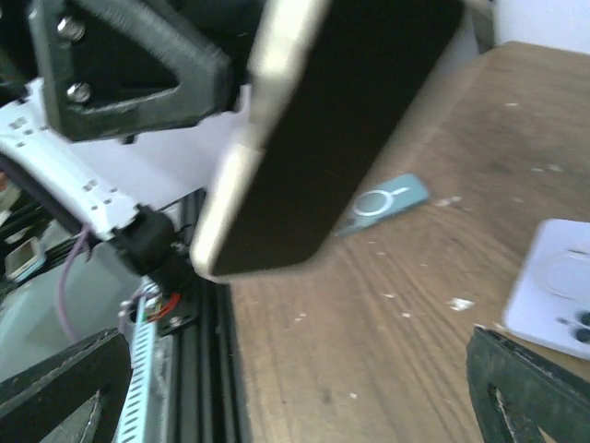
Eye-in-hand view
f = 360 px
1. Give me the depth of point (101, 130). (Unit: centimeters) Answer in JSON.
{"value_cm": 12.7}
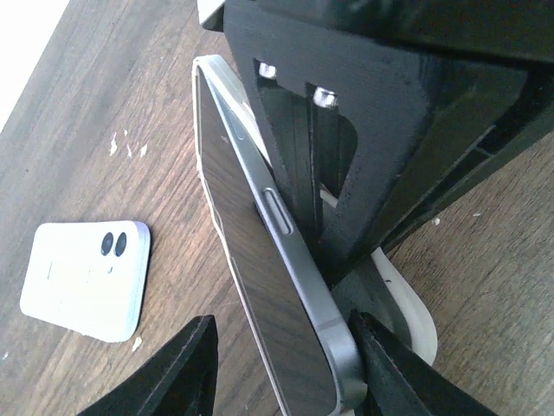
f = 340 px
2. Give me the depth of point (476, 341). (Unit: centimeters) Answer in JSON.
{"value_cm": 11.5}
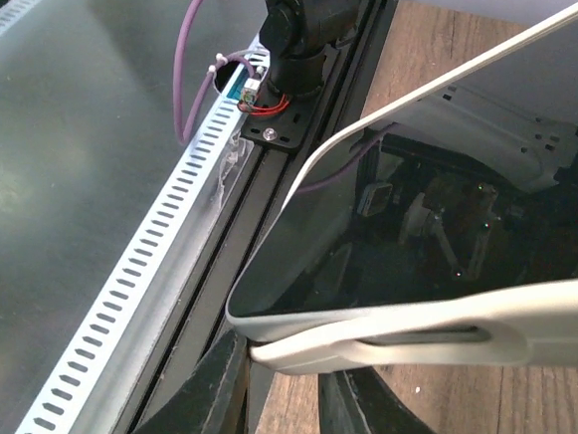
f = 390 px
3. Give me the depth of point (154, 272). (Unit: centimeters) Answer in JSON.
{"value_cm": 35.8}
